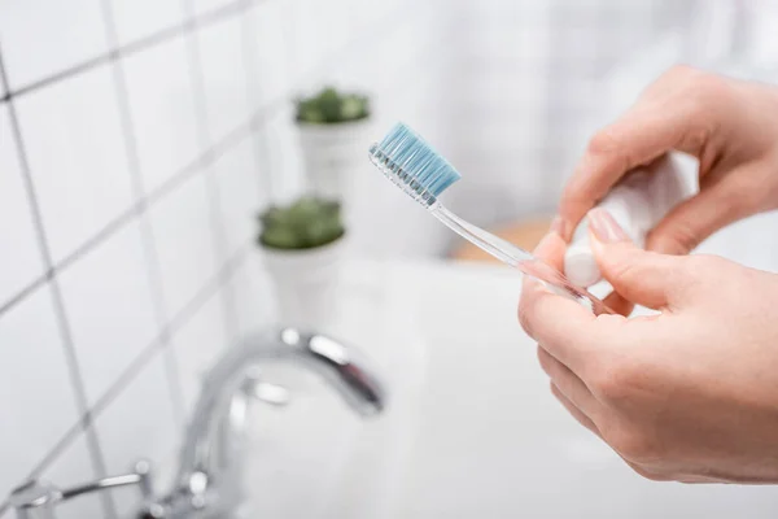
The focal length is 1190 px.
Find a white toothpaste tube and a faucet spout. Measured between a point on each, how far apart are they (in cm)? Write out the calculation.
White toothpaste tube: at (634, 209), depth ~ 61.2 cm
Faucet spout: at (232, 401), depth ~ 70.4 cm
Offset across the image ~ 24.5 cm
Depth offset = 70.4 - 61.2 = 9.2 cm
Distance = sqrt(offset across the image**2 + depth offset**2) = sqrt(24.5**2 + 9.2**2) = 26.2 cm
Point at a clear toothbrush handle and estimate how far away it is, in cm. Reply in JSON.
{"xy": [518, 258], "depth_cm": 56.2}
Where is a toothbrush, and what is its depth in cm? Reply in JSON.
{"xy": [436, 181], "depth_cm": 54.4}
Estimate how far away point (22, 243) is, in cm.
59.5
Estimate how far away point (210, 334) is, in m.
0.82
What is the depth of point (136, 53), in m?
0.68
